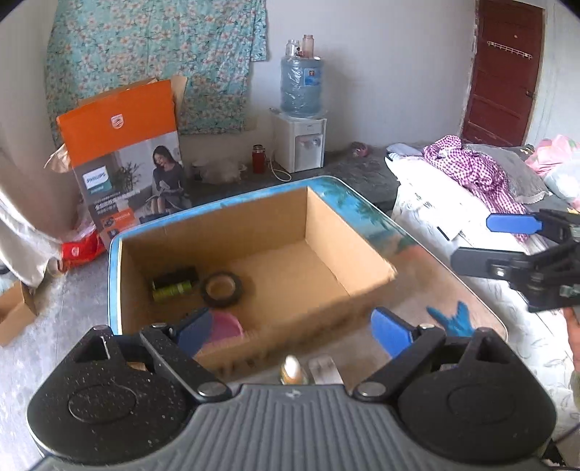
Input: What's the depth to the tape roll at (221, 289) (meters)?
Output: about 0.41 meters
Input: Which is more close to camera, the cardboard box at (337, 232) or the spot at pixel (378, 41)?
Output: the cardboard box at (337, 232)
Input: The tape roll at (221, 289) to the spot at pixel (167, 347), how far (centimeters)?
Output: about 34 centimeters
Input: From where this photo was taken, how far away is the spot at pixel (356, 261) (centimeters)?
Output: about 37 centimeters
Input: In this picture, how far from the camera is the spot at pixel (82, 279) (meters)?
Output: about 1.00 meters
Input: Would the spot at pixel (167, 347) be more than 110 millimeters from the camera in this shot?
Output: no
